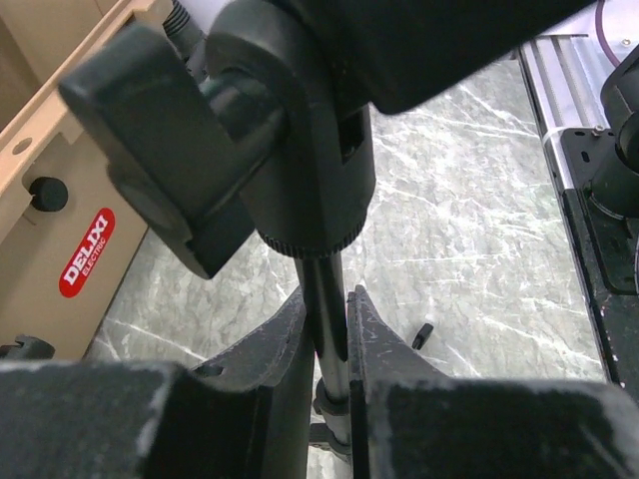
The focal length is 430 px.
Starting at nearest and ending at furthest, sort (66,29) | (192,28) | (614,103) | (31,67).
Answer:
(614,103) < (66,29) < (31,67) < (192,28)

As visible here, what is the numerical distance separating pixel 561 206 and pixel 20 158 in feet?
1.440

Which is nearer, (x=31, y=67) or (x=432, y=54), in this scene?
(x=432, y=54)

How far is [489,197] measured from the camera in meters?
0.419

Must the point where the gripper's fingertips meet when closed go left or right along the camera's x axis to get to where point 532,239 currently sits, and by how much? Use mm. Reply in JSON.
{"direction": "right", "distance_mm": 193}

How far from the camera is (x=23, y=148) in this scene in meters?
0.266

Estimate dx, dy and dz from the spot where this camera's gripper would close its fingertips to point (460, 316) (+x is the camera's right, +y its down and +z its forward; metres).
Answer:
(0.113, 0.046, 0.202)

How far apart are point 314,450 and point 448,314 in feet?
0.491

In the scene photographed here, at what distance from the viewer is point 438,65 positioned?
5.9cm

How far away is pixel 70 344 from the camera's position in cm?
34.2

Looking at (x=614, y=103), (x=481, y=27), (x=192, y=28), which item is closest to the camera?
(x=481, y=27)

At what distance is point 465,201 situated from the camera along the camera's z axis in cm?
41.9

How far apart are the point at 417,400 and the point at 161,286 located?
400 millimetres

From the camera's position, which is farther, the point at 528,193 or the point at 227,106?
the point at 528,193

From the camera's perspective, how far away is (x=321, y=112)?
0.067 meters

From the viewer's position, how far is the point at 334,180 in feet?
0.252

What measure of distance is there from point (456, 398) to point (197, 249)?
0.049 metres

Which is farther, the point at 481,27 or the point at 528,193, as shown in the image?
the point at 528,193

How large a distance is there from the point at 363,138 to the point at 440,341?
297mm

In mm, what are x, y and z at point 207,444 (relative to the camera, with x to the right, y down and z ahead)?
(-11, 21, 44)

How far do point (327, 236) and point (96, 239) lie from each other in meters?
0.325

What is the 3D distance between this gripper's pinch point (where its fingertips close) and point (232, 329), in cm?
24.0

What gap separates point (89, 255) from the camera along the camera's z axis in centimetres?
35.0

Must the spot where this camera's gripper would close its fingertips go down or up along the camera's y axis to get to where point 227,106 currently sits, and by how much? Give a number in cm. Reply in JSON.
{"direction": "up", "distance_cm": 3.7}

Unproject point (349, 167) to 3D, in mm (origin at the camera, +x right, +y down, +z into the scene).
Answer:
(6, -13, 78)

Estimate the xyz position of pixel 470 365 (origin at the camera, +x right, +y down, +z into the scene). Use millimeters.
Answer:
(119, 99, 327)

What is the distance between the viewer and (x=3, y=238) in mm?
246
